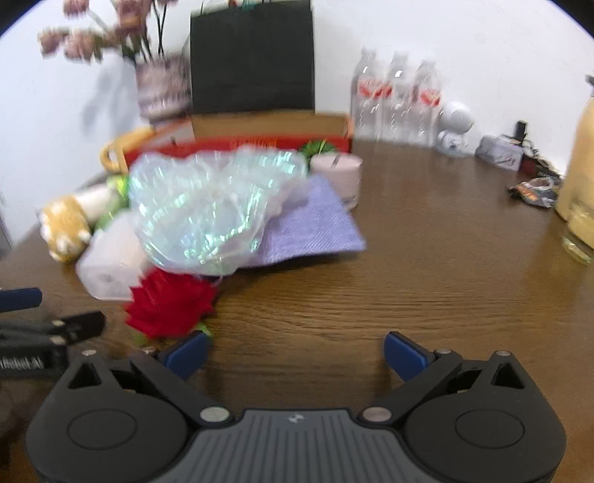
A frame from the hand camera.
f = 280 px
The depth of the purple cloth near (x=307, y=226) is 20.8 centimeters.
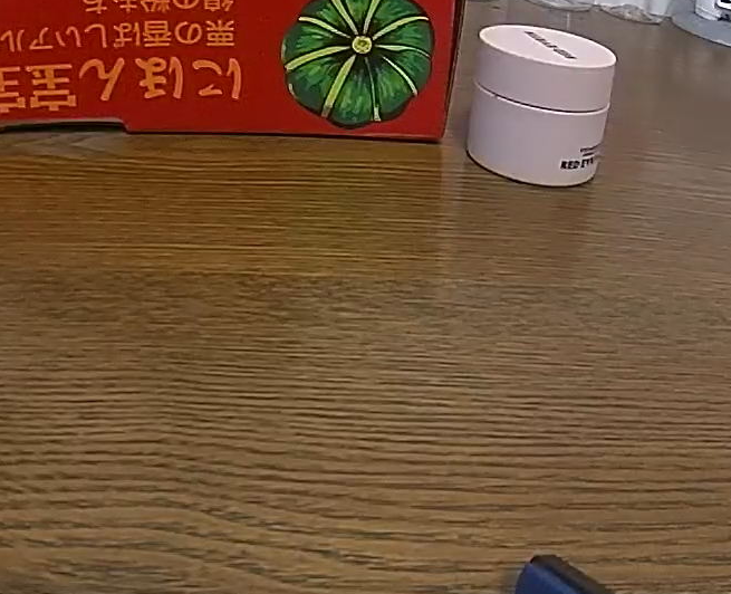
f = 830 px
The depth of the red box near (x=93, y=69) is 30.9 centimeters.
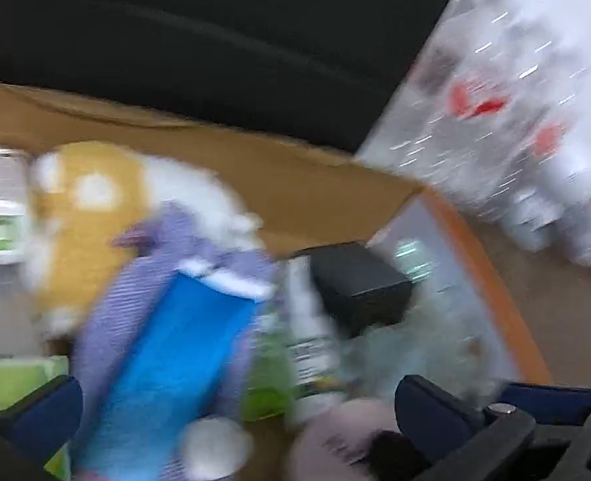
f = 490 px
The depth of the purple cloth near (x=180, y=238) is 22.4 centimeters.
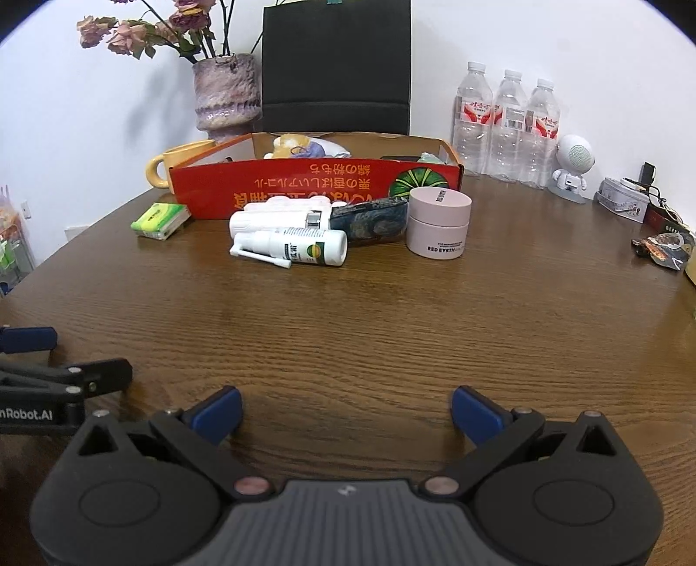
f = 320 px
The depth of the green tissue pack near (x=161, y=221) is 30.6 centimeters.
